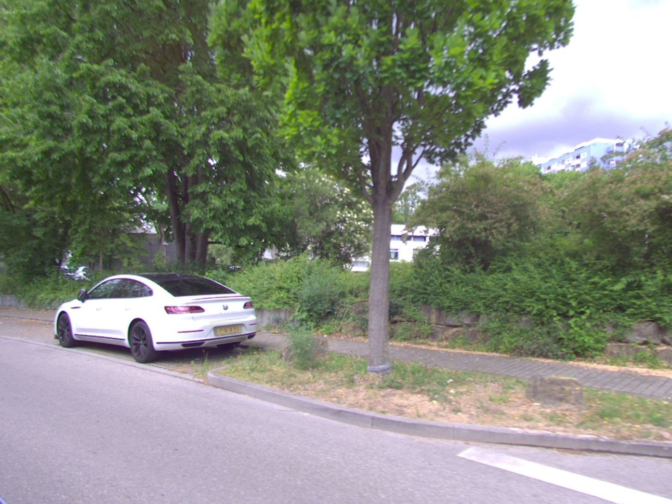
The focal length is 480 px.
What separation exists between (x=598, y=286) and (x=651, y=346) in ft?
3.68

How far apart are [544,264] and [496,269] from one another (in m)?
0.92

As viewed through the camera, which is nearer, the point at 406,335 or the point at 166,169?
the point at 406,335

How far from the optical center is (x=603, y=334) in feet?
22.3

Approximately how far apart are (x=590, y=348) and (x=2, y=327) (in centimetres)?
1475

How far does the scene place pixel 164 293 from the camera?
7851 millimetres

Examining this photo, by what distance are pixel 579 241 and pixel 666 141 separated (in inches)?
74.6

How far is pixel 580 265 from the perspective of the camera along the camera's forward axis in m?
7.39

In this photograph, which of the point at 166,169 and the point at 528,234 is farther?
the point at 166,169

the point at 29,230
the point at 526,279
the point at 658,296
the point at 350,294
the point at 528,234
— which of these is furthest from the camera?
the point at 29,230

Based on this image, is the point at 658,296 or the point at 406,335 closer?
the point at 658,296

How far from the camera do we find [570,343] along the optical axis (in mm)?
6964

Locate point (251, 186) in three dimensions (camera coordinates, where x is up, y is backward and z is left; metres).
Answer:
(1.91, -14.86, 2.52)

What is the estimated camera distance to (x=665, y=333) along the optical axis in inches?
247

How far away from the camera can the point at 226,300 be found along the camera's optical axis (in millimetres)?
7949

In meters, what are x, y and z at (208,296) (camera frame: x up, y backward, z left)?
(-0.70, -7.86, 2.02)

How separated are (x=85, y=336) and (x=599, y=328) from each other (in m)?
8.76

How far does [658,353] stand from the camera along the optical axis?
615 cm

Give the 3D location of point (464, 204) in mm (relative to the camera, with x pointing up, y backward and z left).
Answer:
(899, -9249, -2516)

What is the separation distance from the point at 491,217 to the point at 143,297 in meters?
6.13

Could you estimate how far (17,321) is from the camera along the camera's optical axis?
1581 cm

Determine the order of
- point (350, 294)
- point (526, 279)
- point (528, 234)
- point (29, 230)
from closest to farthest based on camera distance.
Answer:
1. point (526, 279)
2. point (528, 234)
3. point (350, 294)
4. point (29, 230)

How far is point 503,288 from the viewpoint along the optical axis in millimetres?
8104
